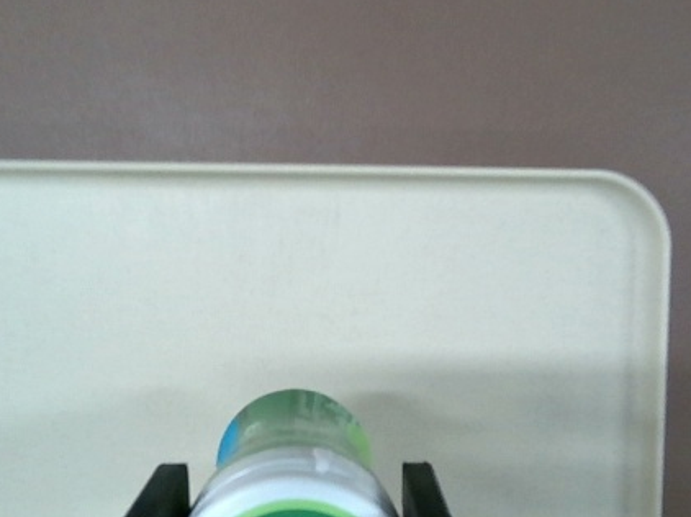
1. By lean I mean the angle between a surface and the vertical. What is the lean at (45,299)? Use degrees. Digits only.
90
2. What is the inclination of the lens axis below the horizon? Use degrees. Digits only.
90
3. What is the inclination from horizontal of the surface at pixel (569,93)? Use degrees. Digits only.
0
